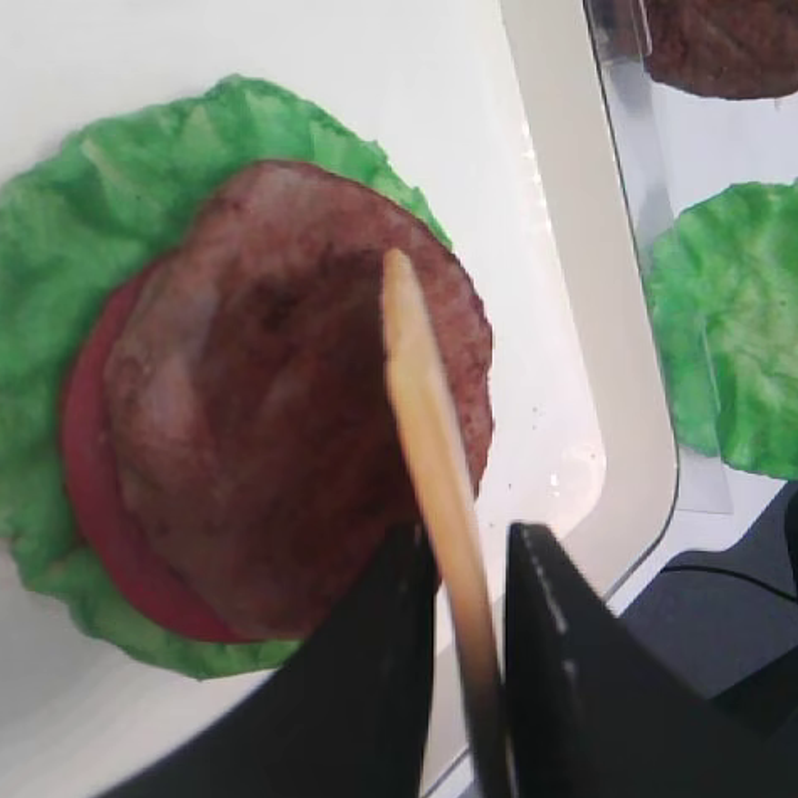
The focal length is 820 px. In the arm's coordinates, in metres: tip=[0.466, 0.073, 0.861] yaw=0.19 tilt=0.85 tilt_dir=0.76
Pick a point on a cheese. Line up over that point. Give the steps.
Cheese: at (434, 488)
Going straight down, the gripper lands at: (318, 529)
Offset right in the picture: about -0.015 m (as if seen from straight overhead; perspective puts the point's pixel right of the landing spot)
Offset up in the picture: about 0.012 m
Picture right, in the arm's axes = (cos(yaw), sin(yaw)) = (cos(0.19), sin(0.19)) = (0.982, 0.189)
Picture up, in the arm's axes = (-sin(yaw), cos(yaw)) = (-0.189, 0.982)
Move = offset right * picture right + offset up * picture up = -0.015 * (0.982, 0.189) + 0.012 * (-0.189, 0.982) = (-0.017, 0.009) m
Goal = tip + move = (0.466, 0.073) + (-0.017, 0.009) = (0.449, 0.082) m
Distance to move = sqrt((-0.017)^2 + 0.009^2) = 0.019 m
Lined up to begin with (within 0.02 m)? 0.019 < 0.02, so yes
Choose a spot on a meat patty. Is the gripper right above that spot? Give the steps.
Meat patty: at (289, 456)
Going straight down, the gripper lands at: (318, 529)
Offset right in the picture: about -0.007 m
Offset up in the picture: about 0.013 m
Picture right, in the arm's axes = (cos(yaw), sin(yaw)) = (cos(0.19), sin(0.19)) = (0.982, 0.189)
Picture up, in the arm's axes = (-sin(yaw), cos(yaw)) = (-0.189, 0.982)
Move = offset right * picture right + offset up * picture up = -0.007 * (0.982, 0.189) + 0.013 * (-0.189, 0.982) = (-0.009, 0.011) m
Goal = tip + move = (0.466, 0.073) + (-0.009, 0.011) = (0.457, 0.084) m
Distance to move = sqrt((-0.009)^2 + 0.011^2) = 0.014 m
Lined up (within 0.02 m)? 0.014 < 0.02, so yes
